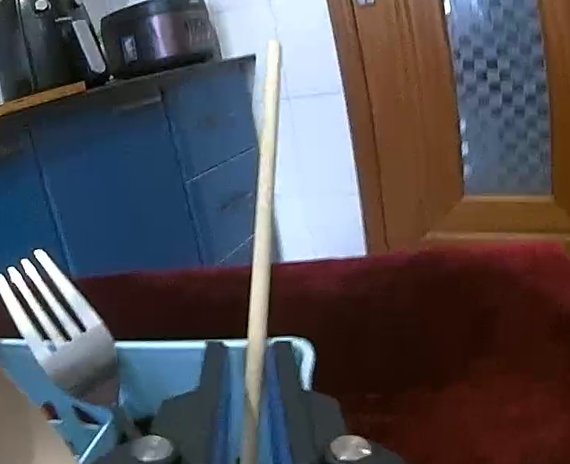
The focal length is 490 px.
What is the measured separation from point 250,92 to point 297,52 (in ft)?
0.629

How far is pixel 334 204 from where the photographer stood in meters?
1.456

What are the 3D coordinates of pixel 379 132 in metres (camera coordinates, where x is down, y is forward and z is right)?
(-0.272, 1.296, 0.264)

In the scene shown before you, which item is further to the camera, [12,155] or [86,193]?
[86,193]

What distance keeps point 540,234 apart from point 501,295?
3.452 ft

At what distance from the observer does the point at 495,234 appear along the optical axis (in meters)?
1.261

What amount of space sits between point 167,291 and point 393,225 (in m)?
1.062

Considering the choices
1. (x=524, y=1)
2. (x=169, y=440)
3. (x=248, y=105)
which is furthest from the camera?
(x=248, y=105)

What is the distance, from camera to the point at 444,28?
110.9 cm

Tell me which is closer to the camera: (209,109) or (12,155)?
(12,155)

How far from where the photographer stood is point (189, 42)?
120.6cm

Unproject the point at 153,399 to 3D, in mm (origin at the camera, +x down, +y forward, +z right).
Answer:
(55, 147, -42)

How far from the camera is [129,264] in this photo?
3.203 feet

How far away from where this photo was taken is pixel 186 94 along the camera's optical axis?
3.708ft

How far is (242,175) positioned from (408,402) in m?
1.177

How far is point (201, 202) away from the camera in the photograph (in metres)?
1.202

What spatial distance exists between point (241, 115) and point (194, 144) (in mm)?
244

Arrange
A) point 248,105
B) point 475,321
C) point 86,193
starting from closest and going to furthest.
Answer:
point 475,321 → point 86,193 → point 248,105

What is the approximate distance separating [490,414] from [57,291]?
204 mm

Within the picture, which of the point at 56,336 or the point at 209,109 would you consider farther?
the point at 209,109

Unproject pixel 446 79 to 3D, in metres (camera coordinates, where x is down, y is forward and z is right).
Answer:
(-0.392, 1.164, 0.425)

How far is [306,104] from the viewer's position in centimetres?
136.0

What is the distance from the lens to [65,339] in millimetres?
135
